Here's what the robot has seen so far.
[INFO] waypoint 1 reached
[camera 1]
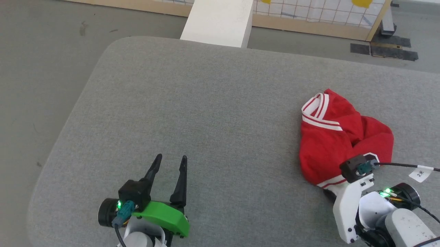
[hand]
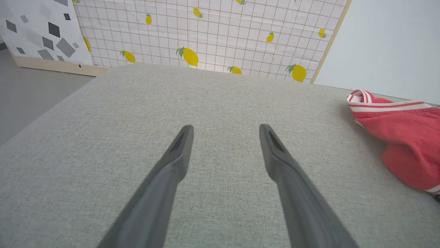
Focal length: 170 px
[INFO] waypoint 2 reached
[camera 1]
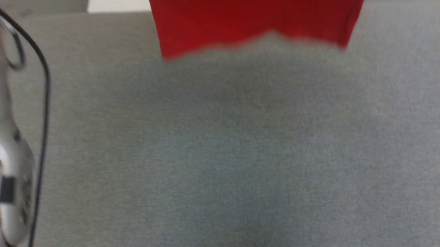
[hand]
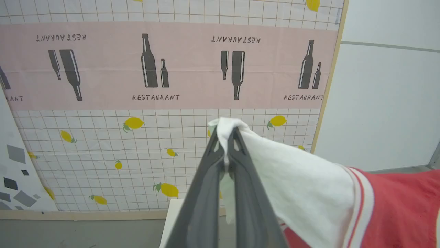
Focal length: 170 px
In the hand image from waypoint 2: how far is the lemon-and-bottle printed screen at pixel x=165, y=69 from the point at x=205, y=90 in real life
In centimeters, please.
14.8
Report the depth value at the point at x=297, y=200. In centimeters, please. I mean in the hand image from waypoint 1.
6.3
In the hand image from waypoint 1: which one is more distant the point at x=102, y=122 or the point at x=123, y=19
point at x=123, y=19
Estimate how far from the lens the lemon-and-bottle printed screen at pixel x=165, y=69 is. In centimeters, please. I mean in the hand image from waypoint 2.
55.2
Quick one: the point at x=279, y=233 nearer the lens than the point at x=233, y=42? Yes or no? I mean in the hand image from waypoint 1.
yes
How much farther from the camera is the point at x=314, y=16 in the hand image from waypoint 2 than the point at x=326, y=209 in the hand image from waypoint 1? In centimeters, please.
47.1
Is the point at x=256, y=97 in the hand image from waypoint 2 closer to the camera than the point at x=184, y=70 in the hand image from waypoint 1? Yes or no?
no
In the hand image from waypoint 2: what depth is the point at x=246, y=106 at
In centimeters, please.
62.1
